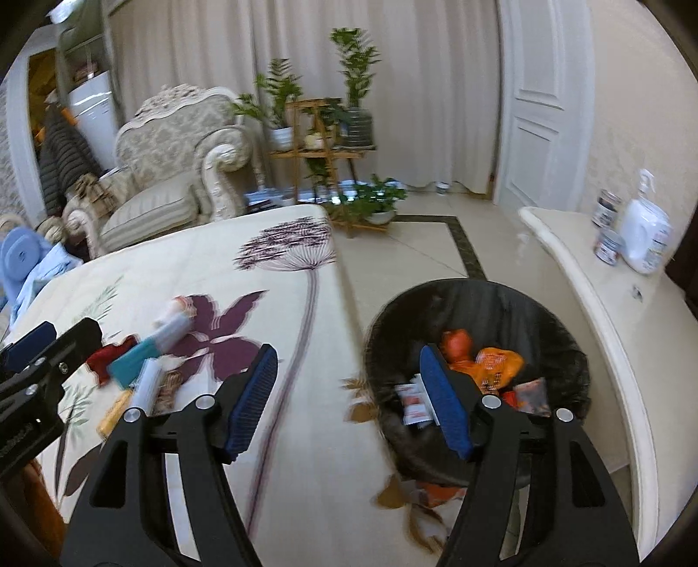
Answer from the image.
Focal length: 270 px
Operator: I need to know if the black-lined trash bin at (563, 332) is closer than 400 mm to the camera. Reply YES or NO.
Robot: YES.
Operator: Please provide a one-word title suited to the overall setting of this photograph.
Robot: Indoors
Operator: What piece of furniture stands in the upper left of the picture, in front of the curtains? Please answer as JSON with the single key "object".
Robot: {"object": "armchair"}
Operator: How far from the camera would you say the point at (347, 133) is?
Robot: Roughly 1144 mm.
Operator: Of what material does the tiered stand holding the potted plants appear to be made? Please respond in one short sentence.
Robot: The stand appears to be made of wood.
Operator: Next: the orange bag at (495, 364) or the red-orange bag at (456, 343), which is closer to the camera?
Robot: The orange bag.
